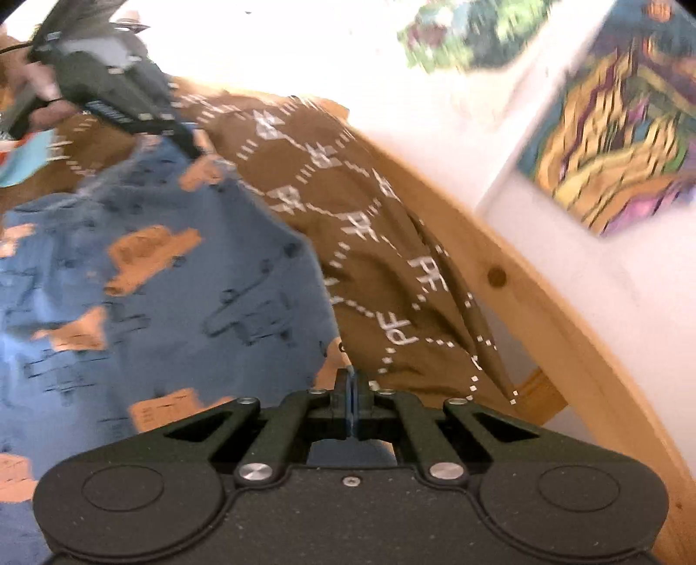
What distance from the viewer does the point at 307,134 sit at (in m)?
0.321

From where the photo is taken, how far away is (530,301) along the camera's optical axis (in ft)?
0.826

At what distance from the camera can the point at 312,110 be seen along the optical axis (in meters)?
0.327

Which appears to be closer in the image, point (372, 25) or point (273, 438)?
point (273, 438)

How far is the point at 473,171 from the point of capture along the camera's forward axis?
35.1 centimetres

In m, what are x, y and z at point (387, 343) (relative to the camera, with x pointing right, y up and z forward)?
(0.029, -0.035, 0.262)

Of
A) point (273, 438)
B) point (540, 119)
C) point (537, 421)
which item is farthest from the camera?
point (540, 119)

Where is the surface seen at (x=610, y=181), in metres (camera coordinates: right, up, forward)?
(0.252, 0.116, 0.226)

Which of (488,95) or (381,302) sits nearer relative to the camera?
(381,302)

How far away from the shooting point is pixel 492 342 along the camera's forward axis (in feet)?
0.915

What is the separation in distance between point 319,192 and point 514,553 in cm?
30.5

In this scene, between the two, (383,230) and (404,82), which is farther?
(404,82)

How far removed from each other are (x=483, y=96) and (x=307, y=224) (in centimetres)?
27.9

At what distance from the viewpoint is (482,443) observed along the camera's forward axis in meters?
0.064

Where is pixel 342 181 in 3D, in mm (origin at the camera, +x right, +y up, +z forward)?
(-9, 117, 307)

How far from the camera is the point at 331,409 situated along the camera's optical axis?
9.6cm

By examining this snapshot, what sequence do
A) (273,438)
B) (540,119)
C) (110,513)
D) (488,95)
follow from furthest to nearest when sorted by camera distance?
(488,95) → (540,119) → (273,438) → (110,513)

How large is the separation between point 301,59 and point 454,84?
1.734 ft

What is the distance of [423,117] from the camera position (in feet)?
1.316

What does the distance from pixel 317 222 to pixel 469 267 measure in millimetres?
148

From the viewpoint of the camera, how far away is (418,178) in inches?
13.32

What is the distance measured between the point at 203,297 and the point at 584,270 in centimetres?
34.0

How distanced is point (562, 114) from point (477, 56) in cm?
15.1
